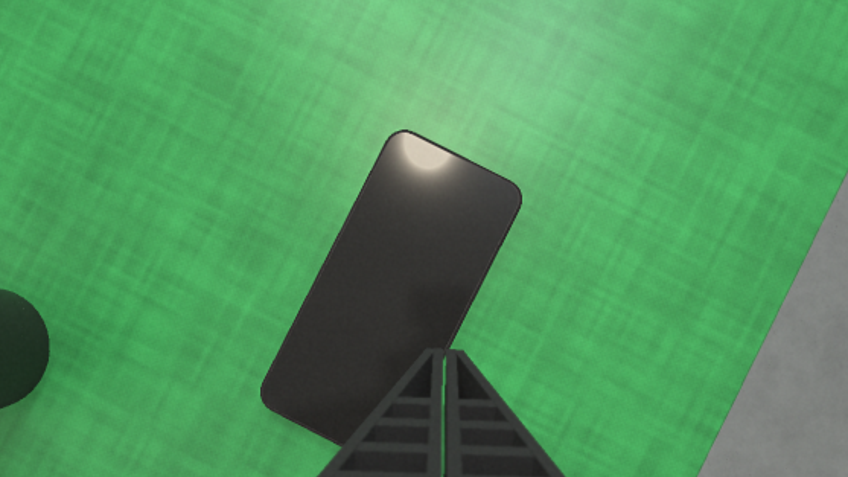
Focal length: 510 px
[request] In the direction the gripper is pointing, how far off is the phone? Round it.
[reply] Roughly 5 inches.
[request] Tell me if the phone is further right than the fingers. Write 1 for yes and 0 for no.
[reply] 0
[request] Sideways move to line up with the spot at pixel 218,78, please. Round it.
[reply] 4 inches to the left.
[request] What vertical jog, in the gripper's frame, puts the fingertips in line with the spot at pixel 218,78? Round it.
[reply] 3 inches up.
[request] How far ahead along the tool axis is the spot at pixel 218,78 from the TCP? Round it.
[reply] Roughly 7 inches.
